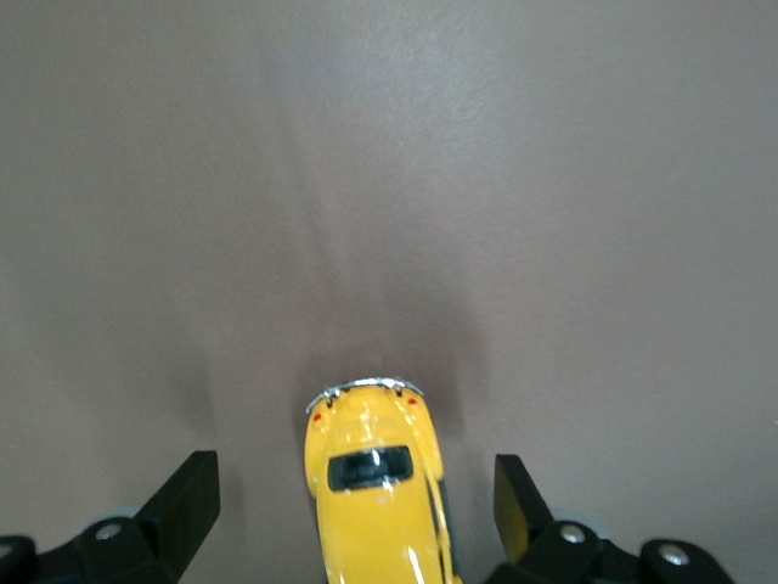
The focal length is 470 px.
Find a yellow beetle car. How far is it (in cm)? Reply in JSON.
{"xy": [373, 462], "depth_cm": 14.7}
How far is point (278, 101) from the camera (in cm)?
17.1
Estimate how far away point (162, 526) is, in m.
0.113
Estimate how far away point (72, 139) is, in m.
0.171
